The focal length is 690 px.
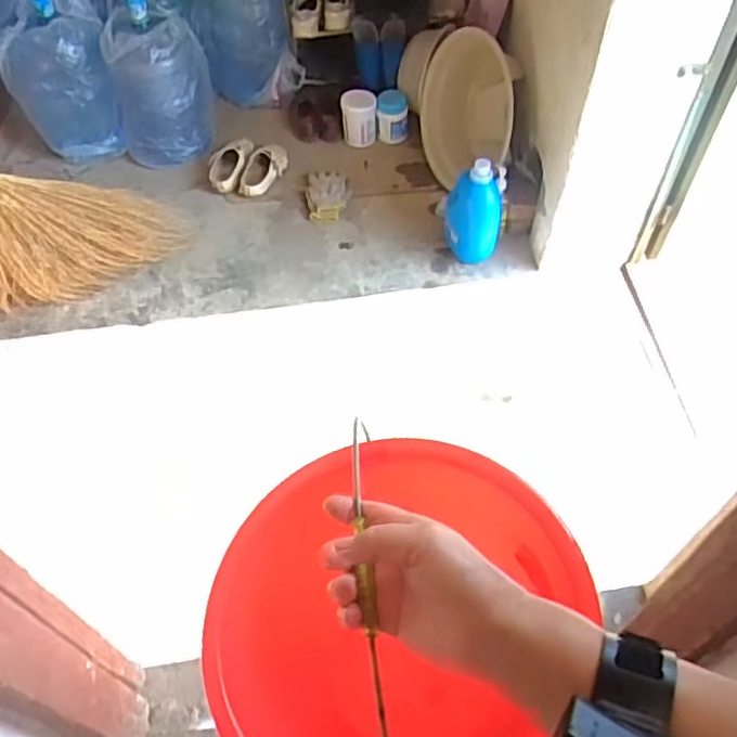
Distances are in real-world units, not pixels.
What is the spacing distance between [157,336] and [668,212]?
1.31 meters

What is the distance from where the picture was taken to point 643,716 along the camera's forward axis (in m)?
0.33

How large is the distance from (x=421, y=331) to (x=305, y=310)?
307mm

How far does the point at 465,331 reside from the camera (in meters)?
1.71

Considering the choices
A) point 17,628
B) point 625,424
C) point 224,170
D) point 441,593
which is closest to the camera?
point 441,593

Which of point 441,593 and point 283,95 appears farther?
point 283,95

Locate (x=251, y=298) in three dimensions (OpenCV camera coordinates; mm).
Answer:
(-306, -183, 1802)

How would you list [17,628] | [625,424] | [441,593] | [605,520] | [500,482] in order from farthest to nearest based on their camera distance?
[625,424]
[605,520]
[17,628]
[500,482]
[441,593]

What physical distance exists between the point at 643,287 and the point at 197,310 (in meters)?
1.21

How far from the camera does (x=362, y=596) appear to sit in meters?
0.43

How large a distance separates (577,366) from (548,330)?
0.13 meters

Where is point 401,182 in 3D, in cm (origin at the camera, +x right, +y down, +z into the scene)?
(9.8, -55.3, 204.4)

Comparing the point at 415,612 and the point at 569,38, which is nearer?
the point at 415,612

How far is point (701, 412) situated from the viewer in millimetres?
1502

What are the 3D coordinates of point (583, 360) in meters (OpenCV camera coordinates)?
(0.526, -0.020, 1.679)

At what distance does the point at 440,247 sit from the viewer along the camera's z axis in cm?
192.0

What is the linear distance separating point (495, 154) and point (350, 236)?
450mm

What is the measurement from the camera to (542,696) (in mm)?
351

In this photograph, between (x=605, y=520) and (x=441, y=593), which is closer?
(x=441, y=593)

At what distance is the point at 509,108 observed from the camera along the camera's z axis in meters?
1.75

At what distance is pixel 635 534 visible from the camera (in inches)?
53.36

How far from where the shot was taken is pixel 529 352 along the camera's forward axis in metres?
1.68

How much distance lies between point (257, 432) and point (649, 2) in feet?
3.77
